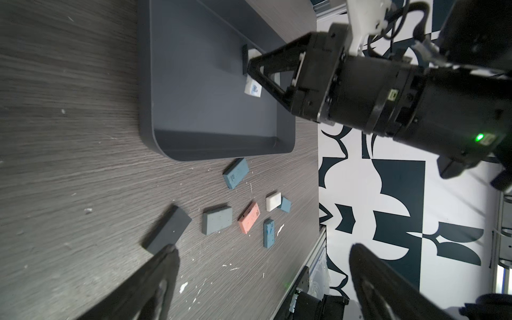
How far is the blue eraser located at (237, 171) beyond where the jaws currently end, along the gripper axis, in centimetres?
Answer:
In the gripper's forward direction, the gap from the tips to the blue eraser located at (237, 171) measures 16.7cm.
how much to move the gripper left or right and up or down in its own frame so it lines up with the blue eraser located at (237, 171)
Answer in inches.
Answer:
The alignment correction needed for the blue eraser located at (237, 171) in the tool frame is 1.4in to the left and 2.2in down.
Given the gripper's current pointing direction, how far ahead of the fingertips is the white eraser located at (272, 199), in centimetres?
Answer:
The forward offset of the white eraser located at (272, 199) from the gripper's fingertips along the gripper's axis is 22.4cm.
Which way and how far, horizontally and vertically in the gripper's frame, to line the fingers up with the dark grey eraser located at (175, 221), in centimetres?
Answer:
To center the dark grey eraser located at (175, 221) on the tool axis, the gripper moves 9.1cm to the left and 5.8cm down.
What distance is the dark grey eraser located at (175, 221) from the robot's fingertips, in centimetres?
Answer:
The Euclidean distance from the gripper fingertips to the dark grey eraser located at (175, 221) is 13.3cm.
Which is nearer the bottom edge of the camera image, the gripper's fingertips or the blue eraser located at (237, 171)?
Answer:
The gripper's fingertips are nearer the bottom of the camera image than the blue eraser located at (237, 171).
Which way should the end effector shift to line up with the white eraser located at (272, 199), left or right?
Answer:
The white eraser located at (272, 199) is positioned to the gripper's right.
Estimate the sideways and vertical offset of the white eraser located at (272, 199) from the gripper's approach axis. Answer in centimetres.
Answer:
In the gripper frame, pointing the fingers straight at the white eraser located at (272, 199) calls for a shift of 2.5cm to the right and 15.3cm down.
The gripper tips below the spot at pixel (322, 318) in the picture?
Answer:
No.
